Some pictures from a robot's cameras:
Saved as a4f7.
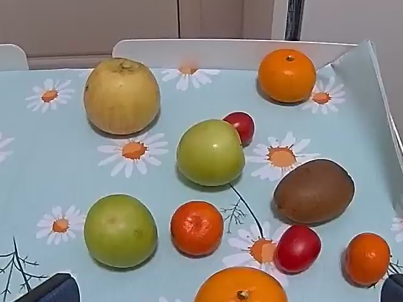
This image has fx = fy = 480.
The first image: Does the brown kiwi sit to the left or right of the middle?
Right.
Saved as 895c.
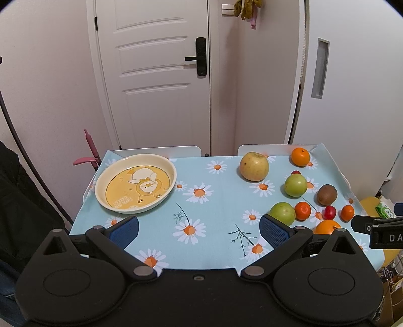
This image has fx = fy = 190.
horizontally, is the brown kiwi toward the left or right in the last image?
Right.
